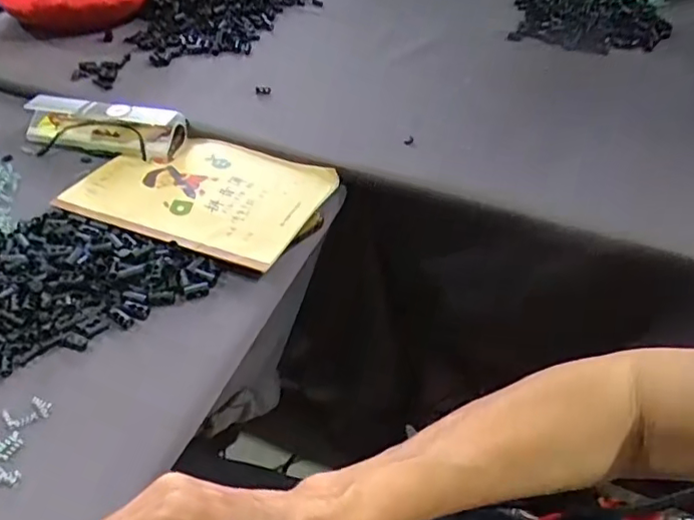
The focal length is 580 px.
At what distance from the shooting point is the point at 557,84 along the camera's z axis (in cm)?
86.0

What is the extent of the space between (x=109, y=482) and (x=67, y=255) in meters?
0.186

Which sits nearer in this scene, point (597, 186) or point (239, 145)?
point (239, 145)

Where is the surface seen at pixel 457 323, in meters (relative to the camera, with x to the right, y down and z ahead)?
(0.124, 0.070, 0.649)

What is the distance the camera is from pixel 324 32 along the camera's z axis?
794 mm

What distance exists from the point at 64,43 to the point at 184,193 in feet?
1.176

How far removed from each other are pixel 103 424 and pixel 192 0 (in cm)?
59.4

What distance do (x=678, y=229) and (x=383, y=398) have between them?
760mm

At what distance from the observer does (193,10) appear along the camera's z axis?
0.749 m

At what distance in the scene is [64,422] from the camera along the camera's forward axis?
36.5 centimetres

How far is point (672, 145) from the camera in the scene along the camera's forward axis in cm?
104.3

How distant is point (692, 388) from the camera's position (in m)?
0.322

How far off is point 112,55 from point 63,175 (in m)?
0.228

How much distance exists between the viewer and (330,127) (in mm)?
1087

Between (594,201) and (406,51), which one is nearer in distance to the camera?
(406,51)

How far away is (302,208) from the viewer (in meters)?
0.507

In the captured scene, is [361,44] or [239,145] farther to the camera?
[361,44]

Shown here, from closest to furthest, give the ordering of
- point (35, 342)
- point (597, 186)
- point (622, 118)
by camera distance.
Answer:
point (35, 342) → point (622, 118) → point (597, 186)

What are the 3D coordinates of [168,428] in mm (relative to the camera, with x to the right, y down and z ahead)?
(-114, 108, 376)

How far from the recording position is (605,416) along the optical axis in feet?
1.095

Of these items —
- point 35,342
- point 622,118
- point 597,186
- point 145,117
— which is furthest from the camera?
point 597,186

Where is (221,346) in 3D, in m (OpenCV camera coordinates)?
(-0.090, 0.062, 0.418)

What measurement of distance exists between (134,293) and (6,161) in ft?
0.816
